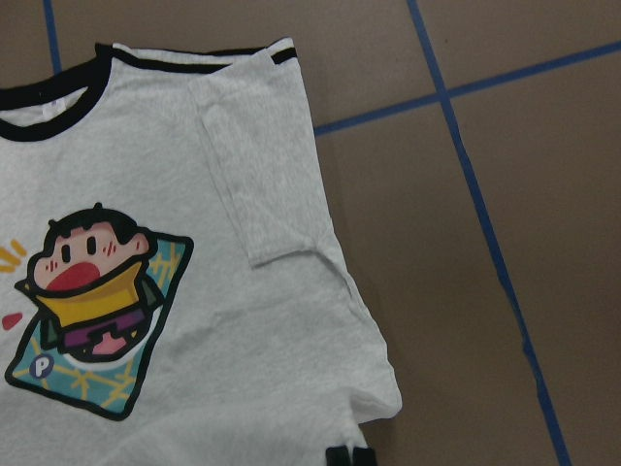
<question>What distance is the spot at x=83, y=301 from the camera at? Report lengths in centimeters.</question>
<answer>44.8 cm</answer>
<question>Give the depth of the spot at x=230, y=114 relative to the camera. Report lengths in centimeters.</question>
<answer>47.5 cm</answer>
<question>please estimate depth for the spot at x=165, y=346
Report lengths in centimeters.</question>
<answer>43.6 cm</answer>
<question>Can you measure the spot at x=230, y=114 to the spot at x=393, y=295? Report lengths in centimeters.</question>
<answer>25.2 cm</answer>
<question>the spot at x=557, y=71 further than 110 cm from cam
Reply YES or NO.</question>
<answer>NO</answer>
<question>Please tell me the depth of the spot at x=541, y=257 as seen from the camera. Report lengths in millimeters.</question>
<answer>423 mm</answer>
